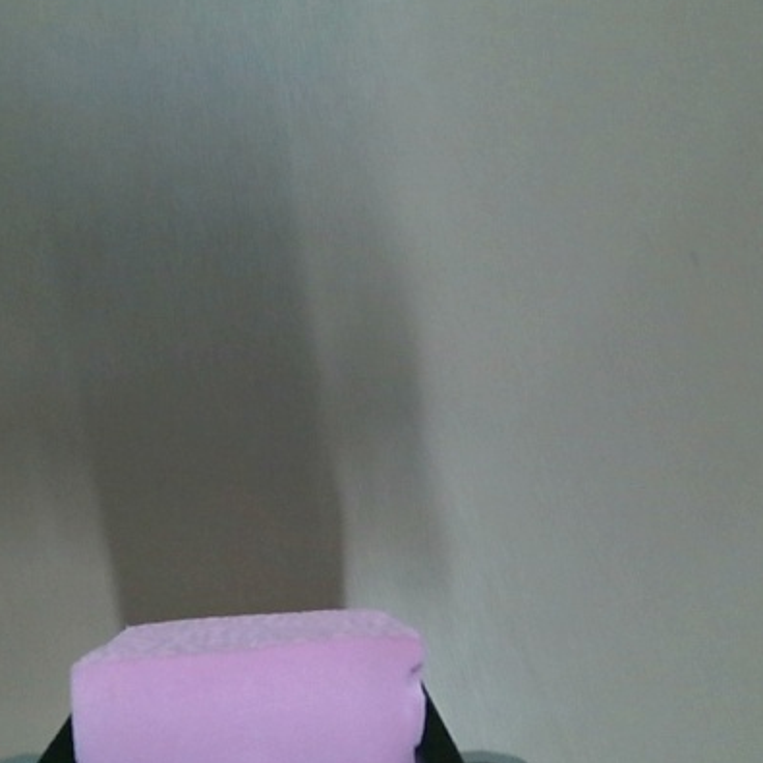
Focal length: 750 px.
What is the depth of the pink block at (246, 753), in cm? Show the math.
Real span ≈ 5.6 cm
Edges: (76, 753), (412, 753)
Span in pixels = 412 - 76 = 336 px
Distance = focal length * real span / span in pixels = 750 * 5.6 / 336 = 12.5 cm
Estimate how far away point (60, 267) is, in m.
0.21
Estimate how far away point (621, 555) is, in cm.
22.2
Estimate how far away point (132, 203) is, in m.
0.21
